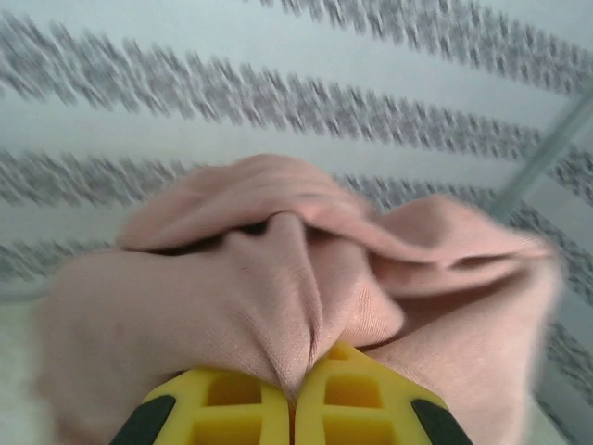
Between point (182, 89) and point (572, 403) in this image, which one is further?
point (572, 403)

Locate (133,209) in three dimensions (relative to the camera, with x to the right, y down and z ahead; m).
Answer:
(-0.208, -0.021, 0.482)

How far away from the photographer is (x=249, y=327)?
72mm

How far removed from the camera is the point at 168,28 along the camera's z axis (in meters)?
0.355

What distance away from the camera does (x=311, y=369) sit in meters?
0.074

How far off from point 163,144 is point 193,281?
15.29 inches

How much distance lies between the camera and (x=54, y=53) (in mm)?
336

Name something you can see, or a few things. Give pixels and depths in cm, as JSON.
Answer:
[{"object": "pink cloth", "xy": [279, 297], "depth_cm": 7.5}]

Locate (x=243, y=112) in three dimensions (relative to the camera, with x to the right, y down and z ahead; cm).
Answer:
(-5.7, -13.8, 44.4)

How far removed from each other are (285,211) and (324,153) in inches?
17.76

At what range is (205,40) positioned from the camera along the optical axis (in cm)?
37.4

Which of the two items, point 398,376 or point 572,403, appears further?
point 572,403

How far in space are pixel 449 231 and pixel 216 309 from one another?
66mm

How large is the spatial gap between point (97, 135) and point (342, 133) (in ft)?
1.026

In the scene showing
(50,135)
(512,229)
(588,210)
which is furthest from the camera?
(512,229)

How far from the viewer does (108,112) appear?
388 mm

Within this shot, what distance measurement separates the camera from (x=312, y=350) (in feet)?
0.237

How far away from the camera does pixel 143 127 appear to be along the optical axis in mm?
413
